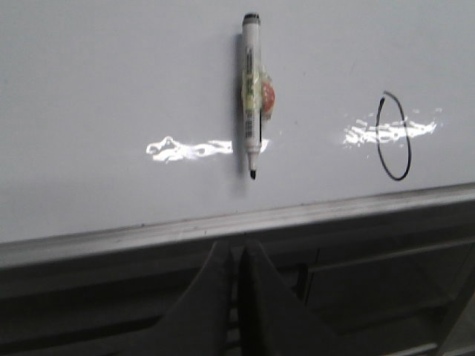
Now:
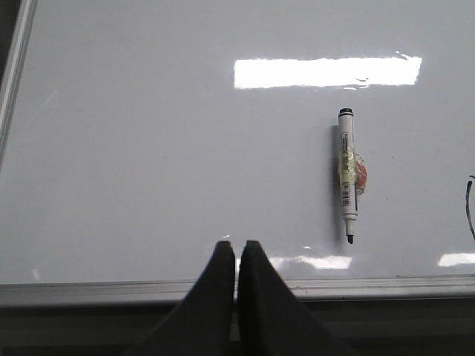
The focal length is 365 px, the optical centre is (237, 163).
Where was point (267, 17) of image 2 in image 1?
out of view
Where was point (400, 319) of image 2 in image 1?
[302, 243]
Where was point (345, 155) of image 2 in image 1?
[249, 76]
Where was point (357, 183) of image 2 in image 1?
[262, 110]
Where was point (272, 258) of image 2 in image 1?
[166, 200]
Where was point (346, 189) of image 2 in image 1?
[250, 118]
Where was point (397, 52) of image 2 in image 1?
out of view
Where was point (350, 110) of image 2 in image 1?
[257, 16]
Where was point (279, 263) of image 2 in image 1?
[175, 205]
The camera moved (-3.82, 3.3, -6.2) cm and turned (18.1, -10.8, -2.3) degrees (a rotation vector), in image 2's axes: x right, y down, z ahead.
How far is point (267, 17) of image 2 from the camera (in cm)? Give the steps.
In image 1: out of view, so can't triangulate
Estimated depth ≈ 44.3 cm
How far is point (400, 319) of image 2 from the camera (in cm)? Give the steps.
In image 1: (302, 243)
Lens distortion: small
Corrected for the turn = (302, 243) rotated by (-18.1, 10.8, 2.3) degrees = (385, 392)
Shift in y = 392 - 319 = 73 px
Pixels from centre = 392 - 163 = 229 px
Depth = (focal length * move down - pixels from centre * move ahead) / shift = (365 * 3.3 - 229 * (-6.2)) / 73 = (1204.5 - (-1419.8)) / 73 = 2624.3 / 73 = 35.9 cm
